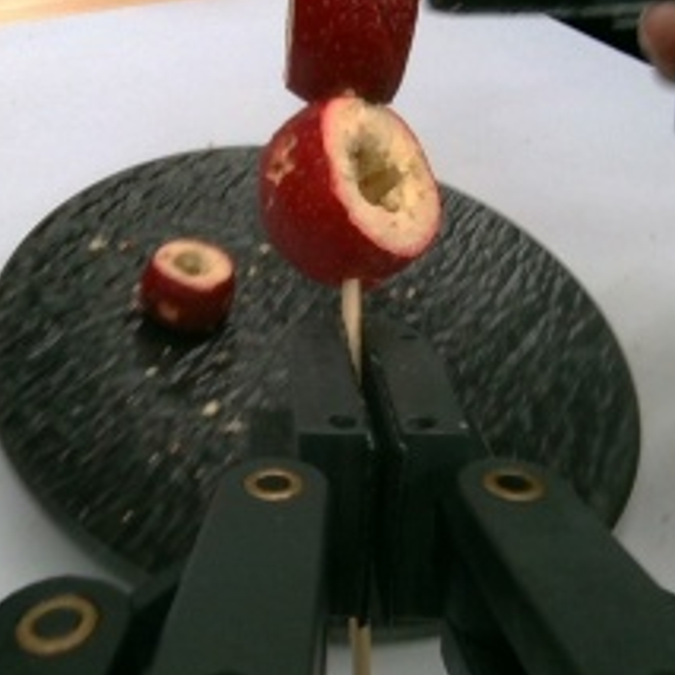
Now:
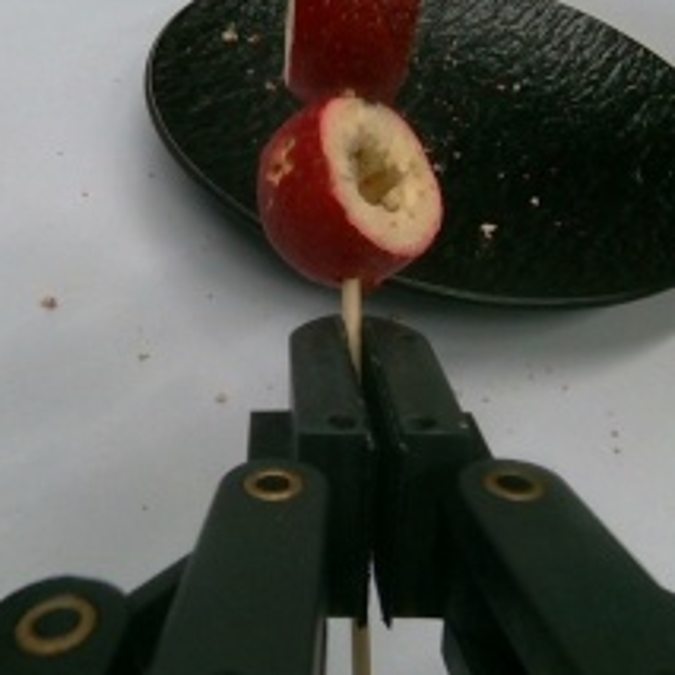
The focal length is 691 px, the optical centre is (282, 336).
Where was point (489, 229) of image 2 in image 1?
hidden
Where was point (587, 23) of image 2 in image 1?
[489, 219]
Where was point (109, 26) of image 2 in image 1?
out of view
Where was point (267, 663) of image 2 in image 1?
on the gripper
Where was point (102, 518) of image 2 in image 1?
out of view
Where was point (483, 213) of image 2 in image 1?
hidden
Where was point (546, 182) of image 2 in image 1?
hidden
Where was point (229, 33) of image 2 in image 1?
[99, 241]
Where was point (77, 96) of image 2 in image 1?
out of view
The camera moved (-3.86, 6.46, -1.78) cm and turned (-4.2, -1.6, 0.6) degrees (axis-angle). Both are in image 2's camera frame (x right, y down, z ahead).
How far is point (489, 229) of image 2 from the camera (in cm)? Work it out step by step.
Match in image 1: hidden, so can't triangulate
Depth by eye ≈ 21.2 cm
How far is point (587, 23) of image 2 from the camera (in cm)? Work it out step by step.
Match in image 1: (489, 219)
Lens distortion: small
Corrected for the turn = (489, 219) rotated by (4.2, 1.6, -0.6) degrees = (512, 163)
Disparity in y = 163 − 23 = 140 px
Pixels from centre = 163 − 336 = -173 px
Depth = (focal length × move down − pixels from centre × move ahead) ÷ disparity = (691 × 6.46 − (-173) × (-1.78)) ÷ 140 = (4463.86 − 307.94) ÷ 140 = 4155.92 ÷ 140 = 29.7 cm
